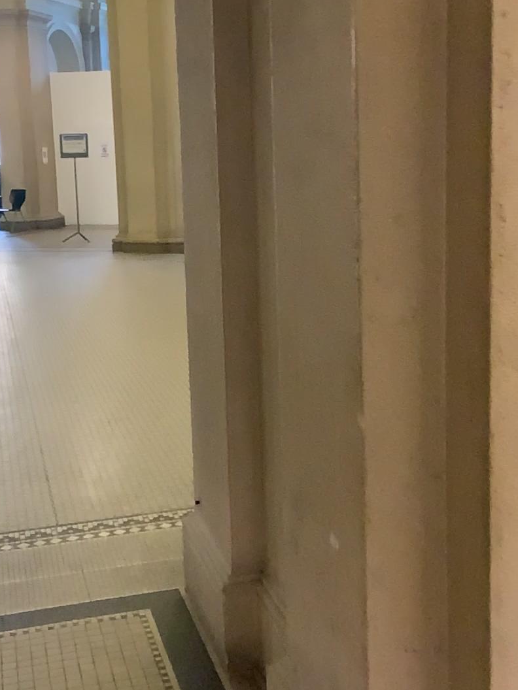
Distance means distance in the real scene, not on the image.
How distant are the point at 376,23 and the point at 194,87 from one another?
1229 millimetres

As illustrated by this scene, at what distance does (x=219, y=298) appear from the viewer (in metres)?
2.96

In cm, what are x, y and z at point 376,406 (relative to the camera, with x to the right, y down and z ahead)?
(22, 11, 196)

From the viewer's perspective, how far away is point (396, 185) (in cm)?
187

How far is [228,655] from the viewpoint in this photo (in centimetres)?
311

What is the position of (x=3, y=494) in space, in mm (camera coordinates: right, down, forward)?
(-1099, 641, 4534)

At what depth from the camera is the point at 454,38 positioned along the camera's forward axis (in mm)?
1837

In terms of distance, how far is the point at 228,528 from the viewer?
10.3 ft

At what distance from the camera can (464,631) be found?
2.05 m

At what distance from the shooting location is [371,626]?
2050 millimetres

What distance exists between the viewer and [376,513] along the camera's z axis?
79.0 inches

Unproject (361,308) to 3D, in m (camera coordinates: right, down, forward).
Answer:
(0.19, -0.07, 1.92)

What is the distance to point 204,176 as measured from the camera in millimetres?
2904
